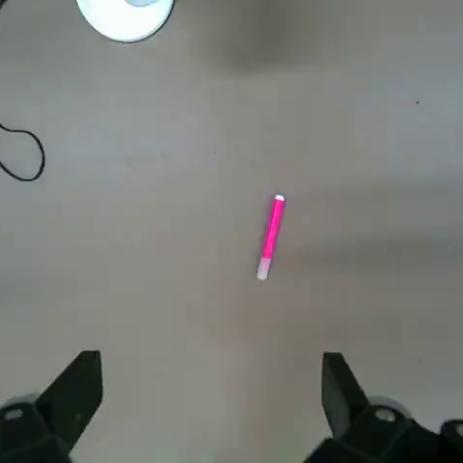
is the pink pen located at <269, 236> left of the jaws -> no
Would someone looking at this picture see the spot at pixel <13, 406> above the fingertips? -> no
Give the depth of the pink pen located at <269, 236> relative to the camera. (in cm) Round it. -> 56 centimeters
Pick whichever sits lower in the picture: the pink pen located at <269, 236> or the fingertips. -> the fingertips
